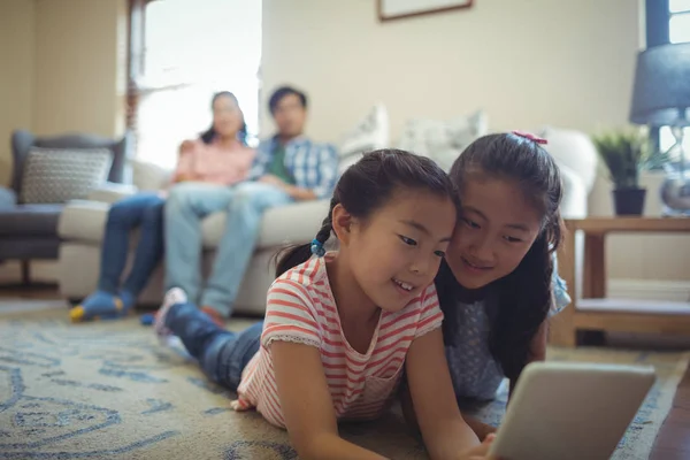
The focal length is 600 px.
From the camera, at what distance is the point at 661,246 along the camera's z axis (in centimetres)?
244

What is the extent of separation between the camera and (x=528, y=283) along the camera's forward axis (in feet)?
3.10

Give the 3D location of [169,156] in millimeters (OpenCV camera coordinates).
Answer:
(-1100, -458, 3754)

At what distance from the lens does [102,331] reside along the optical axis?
1.87m

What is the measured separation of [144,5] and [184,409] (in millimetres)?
2981

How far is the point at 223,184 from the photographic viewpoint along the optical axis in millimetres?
2529

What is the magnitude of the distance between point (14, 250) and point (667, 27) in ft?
10.6

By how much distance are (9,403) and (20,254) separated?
7.67ft

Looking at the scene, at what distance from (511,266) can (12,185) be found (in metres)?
3.54

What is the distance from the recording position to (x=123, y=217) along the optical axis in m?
2.33

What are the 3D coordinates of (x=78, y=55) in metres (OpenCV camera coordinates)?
(-1.58, -1.04, 3.56)

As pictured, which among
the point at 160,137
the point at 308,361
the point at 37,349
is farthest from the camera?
the point at 160,137

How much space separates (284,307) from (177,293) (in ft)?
3.11

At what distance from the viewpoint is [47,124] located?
397 centimetres

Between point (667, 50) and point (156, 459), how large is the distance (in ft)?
6.25

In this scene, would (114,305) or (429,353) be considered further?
(114,305)

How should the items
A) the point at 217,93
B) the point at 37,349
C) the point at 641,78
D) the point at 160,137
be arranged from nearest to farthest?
the point at 37,349 → the point at 641,78 → the point at 217,93 → the point at 160,137

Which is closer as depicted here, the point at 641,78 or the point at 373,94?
the point at 641,78

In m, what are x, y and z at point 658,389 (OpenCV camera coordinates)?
(0.62, 0.32, 1.19)

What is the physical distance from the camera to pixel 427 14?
114 inches

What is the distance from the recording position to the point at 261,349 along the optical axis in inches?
35.4

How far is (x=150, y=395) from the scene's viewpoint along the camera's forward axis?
1.11m
